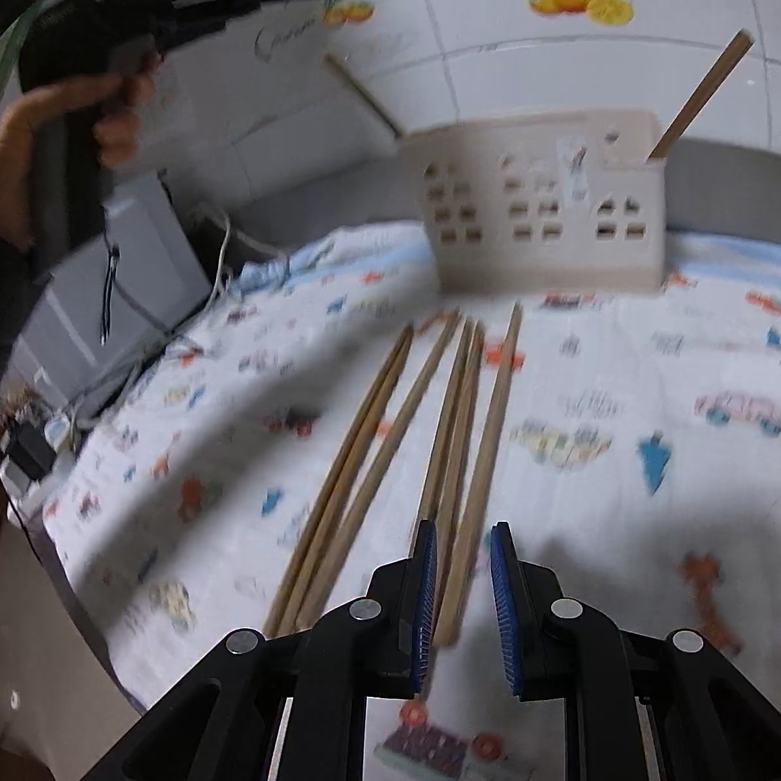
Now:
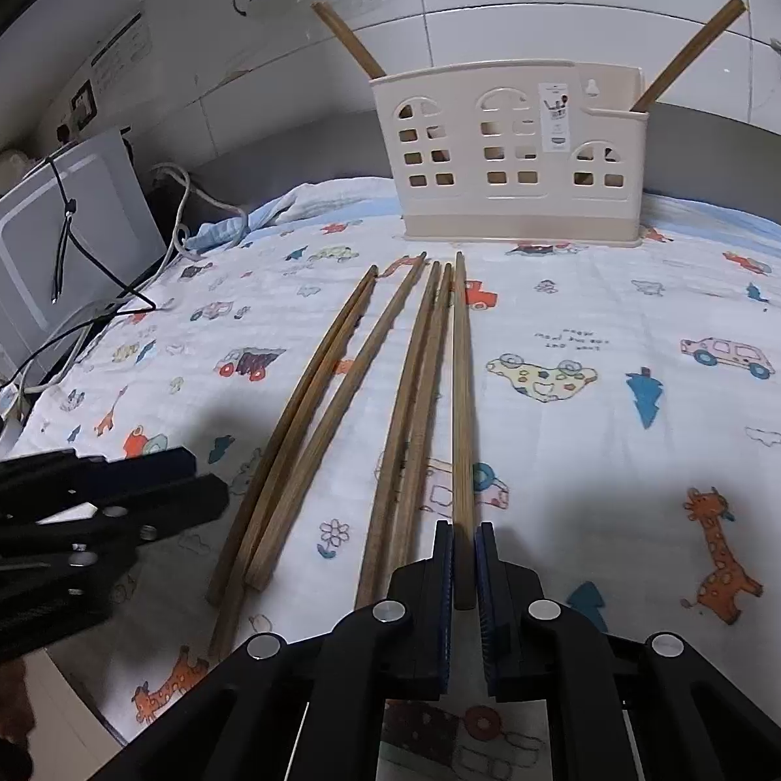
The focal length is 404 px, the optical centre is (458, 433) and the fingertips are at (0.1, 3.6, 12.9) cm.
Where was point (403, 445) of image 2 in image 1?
[435, 508]
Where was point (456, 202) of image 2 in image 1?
[486, 257]
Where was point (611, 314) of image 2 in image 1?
[629, 374]
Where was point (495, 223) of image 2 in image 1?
[524, 276]
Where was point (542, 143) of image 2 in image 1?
[563, 199]
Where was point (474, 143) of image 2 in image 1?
[499, 200]
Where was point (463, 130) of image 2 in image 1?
[488, 188]
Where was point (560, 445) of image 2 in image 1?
[571, 514]
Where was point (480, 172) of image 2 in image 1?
[506, 227]
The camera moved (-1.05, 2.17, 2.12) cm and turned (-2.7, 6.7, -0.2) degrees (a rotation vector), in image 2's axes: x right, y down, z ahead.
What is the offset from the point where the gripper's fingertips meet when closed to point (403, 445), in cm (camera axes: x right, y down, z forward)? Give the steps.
In image 1: (435, 508)
Lens distortion: small
Without the rotation = (435, 508) rotated by (2.7, -6.7, 0.2) degrees = (387, 489)
Parallax in y = 489 - 445 = 44 px
Pixels from centre = 489 - 433 = 56 px
Depth = (focal length * move down - pixels from centre * move ahead) / parallax = (404 * 2.17 - 56 * 2.12) / 44 = (876.68 - 118.72) / 44 = 757.96 / 44 = 17.2 cm
Right of the camera = (x - centre x) * depth / focal length = (403 - 458) * 17.2 / 404 = -2.3 cm
Down from the camera = (y - centre y) * depth / focal length = (445 - 433) * 17.2 / 404 = 0.5 cm
Offset = (right, down, depth) - fingertips = (-2.3, 0.5, 17.2) - (0.1, 3.6, 12.9) = (-2.4, -3.1, 4.3) cm
Between the fingers? no
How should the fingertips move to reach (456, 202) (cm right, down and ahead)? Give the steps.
In image 1: (486, 257)
Lens distortion: too large to triangulate
Depth ~ 26.6 cm
Right of the camera ~ -0.1 cm
Down from the camera ~ -17.2 cm
Offset = (right, down, depth) - fingertips = (-0.1, -17.2, 26.6) - (0.1, 3.6, 12.9) = (-0.2, -20.8, 13.7) cm
Between the fingers? no
